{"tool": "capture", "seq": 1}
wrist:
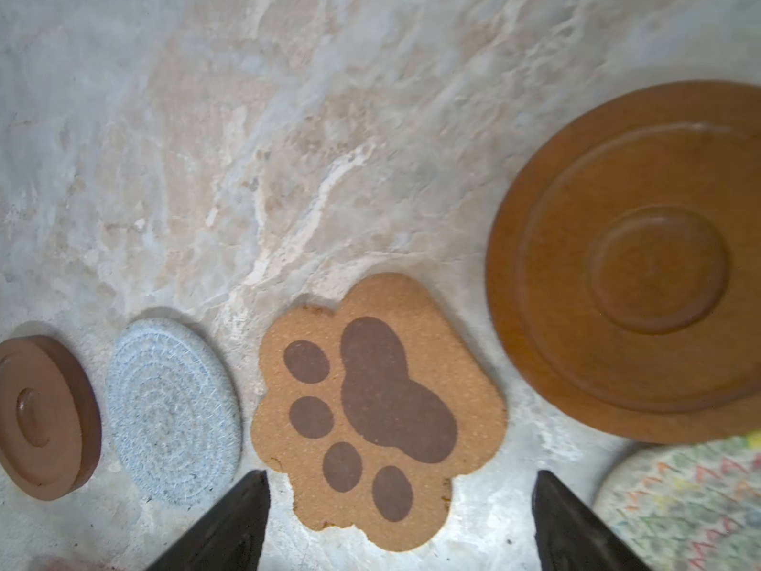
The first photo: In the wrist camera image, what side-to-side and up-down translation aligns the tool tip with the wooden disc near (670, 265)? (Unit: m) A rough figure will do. right by 0.10 meters / up by 0.05 meters
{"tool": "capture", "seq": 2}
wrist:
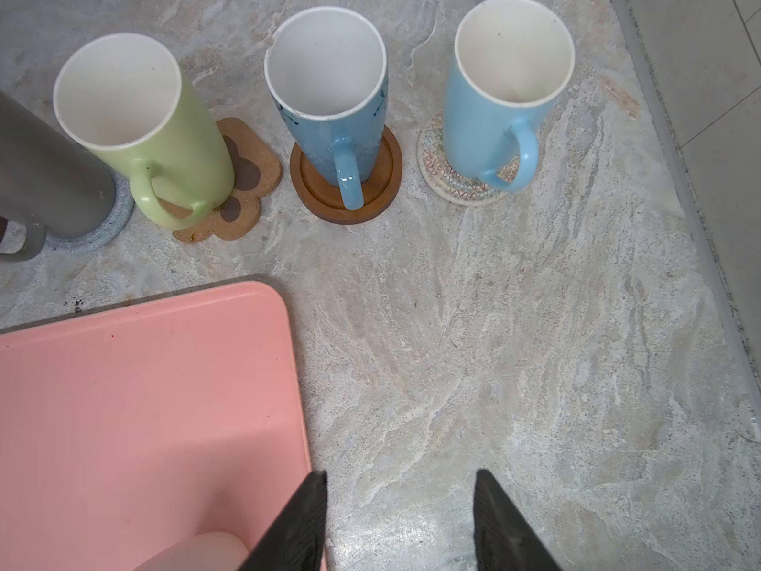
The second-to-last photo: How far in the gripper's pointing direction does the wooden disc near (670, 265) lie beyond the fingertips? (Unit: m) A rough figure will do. 0.04 meters
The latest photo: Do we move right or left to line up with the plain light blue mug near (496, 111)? right
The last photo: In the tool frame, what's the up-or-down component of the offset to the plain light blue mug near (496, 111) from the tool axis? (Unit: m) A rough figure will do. up by 0.10 meters
